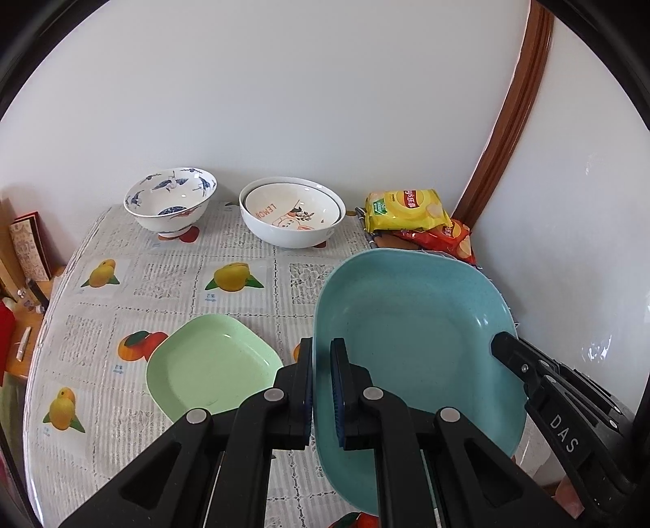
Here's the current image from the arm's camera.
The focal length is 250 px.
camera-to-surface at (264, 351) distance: 278 mm
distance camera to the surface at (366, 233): 526 mm
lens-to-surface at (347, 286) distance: 137 mm
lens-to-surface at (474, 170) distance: 575 mm
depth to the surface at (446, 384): 133 mm
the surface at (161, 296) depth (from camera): 316 mm
